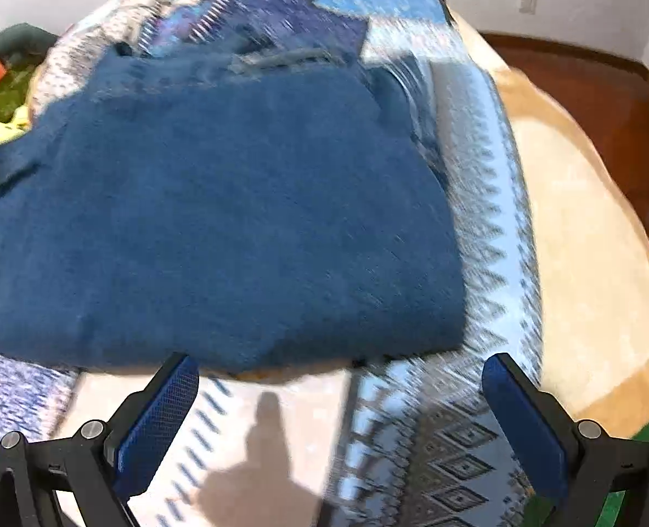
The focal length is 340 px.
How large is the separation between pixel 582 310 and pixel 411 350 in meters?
0.092

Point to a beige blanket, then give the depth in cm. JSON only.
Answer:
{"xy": [584, 241], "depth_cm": 15.0}

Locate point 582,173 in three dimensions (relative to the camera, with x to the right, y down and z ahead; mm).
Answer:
(175, -62, 175)

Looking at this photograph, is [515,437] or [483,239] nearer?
[515,437]

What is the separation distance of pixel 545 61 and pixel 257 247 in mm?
1656

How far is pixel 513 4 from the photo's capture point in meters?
0.972

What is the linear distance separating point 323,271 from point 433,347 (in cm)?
6.1

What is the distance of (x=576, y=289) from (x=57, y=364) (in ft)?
1.032

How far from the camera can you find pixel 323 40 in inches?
13.69

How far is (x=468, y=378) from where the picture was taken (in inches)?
5.18

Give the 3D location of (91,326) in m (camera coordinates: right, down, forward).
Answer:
(-0.133, 0.035, 0.158)

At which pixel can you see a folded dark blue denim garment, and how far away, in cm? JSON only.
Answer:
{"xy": [217, 229], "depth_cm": 16.8}

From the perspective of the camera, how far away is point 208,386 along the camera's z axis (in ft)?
0.516

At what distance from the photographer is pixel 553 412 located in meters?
0.068

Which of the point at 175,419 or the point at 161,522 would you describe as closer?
the point at 175,419

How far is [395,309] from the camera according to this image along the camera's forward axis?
139 millimetres

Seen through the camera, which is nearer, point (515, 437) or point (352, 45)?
point (515, 437)

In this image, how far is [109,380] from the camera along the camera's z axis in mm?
162

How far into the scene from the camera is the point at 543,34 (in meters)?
1.068

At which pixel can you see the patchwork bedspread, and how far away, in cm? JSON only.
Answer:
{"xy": [458, 476], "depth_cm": 11.3}
